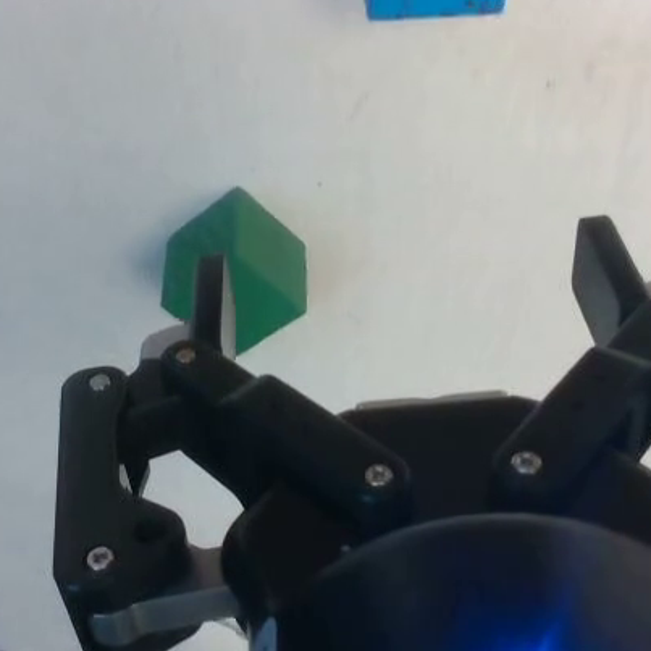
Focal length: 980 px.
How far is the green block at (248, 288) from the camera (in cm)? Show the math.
True size: about 7.0 cm
Edge pixels: (181, 228), (288, 324)
Apparent size = sqrt((288 - 181)^2 + (324 - 228)^2) = 144 px
Distance from the camera = focal length * true size / apparent size = 980 * 7.0 / 144 = 47.6 cm
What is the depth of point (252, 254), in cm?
44.9
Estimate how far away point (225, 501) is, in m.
0.659
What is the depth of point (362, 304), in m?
0.529
